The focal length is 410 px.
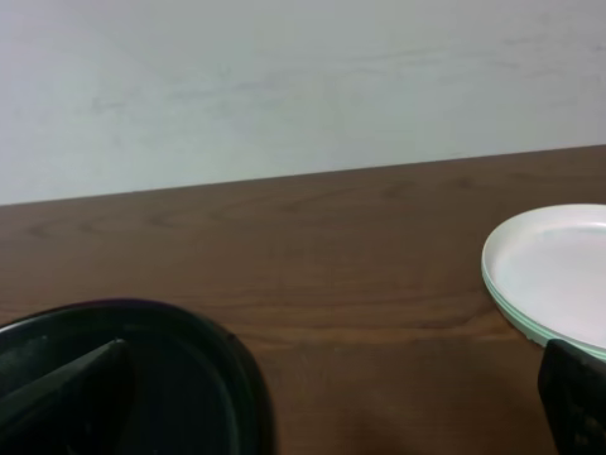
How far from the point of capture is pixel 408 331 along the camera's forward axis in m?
0.317

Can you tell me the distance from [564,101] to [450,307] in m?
0.359

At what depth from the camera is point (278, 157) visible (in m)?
0.618

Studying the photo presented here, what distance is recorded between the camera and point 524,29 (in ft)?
1.537

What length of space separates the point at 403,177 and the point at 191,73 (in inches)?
12.83

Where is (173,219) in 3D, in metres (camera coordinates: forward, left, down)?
(0.592, 0.181, -0.012)

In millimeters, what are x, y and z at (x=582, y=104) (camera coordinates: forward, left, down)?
(500, -361, -159)

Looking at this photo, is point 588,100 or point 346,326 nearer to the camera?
point 346,326

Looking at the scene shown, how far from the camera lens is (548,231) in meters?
0.363

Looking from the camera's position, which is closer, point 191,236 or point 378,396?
point 378,396

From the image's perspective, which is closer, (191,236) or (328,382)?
(328,382)

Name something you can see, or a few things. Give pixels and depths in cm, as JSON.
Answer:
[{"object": "black tray", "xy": [83, 368], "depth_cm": 8.1}]

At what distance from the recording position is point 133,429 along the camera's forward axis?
29.5cm

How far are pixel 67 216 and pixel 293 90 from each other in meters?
0.427

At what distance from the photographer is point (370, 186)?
1.786ft

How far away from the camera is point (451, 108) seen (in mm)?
531

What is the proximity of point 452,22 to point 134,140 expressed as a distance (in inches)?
19.16

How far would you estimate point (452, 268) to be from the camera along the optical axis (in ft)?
1.205
